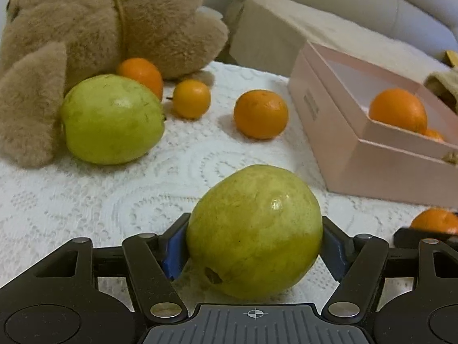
Question: Looking at the green fruit at (254, 233), how wide is it? Reply in plain English.
Answer: A grasp on the green fruit at (254, 233) requires a jaw opening of about 57 mm.

Question: More than 20 mm wide: is that true of the orange at (261, 115)? True or false?
Answer: true

Question: How far back from the lens is the pink box? Reply in plain English.
Answer: In camera coordinates, the pink box has a depth of 214 mm.

Question: So which is further, the orange at (261, 115) or the brown plush toy? Reply in plain English.
Answer: Between the brown plush toy and the orange at (261, 115), the one that lies farther from the camera is the orange.

Question: Give the depth of the green fruit at (254, 233) relative to the camera. Reply in plain English.
Answer: Relative to the camera, the green fruit at (254, 233) sits at a depth of 107 mm.

